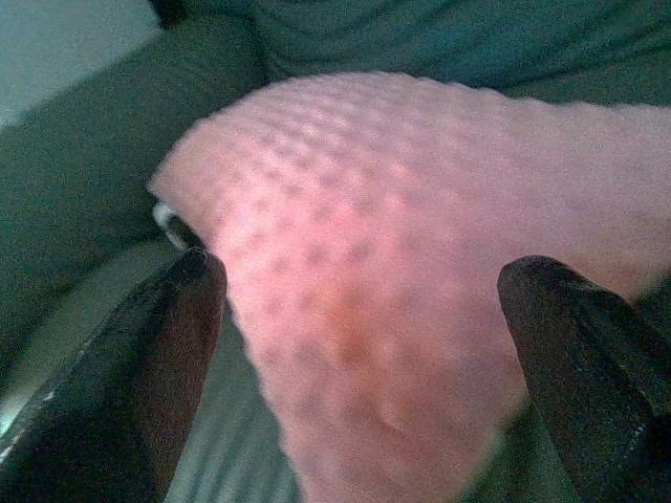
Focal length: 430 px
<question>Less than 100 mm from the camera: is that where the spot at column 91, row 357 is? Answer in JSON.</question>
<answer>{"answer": true}</answer>
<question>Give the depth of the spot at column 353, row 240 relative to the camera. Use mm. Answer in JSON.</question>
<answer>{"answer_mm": 169}</answer>
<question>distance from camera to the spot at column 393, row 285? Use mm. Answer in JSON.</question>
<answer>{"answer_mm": 147}</answer>
